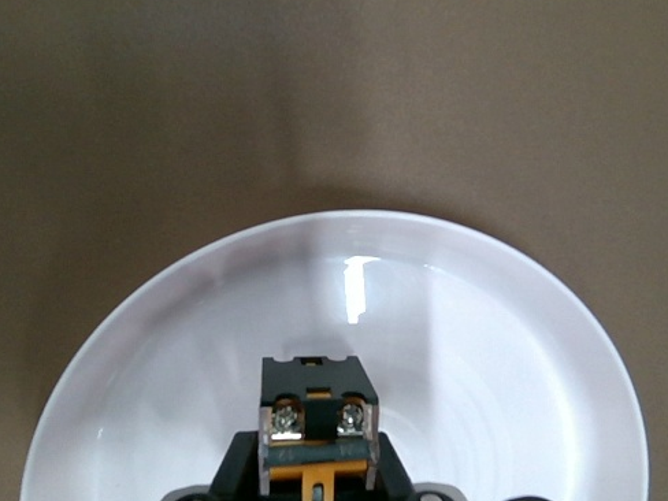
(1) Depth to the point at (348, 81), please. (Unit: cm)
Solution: Its depth is about 15.1 centimetres.
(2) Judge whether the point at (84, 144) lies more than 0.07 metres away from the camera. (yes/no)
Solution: yes
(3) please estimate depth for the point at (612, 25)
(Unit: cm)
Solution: Estimated at 15.7 centimetres.
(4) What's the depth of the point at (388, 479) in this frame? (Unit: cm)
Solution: 12.6 centimetres from the camera.
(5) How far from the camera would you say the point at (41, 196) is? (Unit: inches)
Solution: The camera is 5.8 inches from the point at (41, 196).
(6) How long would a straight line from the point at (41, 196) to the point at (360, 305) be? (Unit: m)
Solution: Roughly 0.093 metres in a straight line.
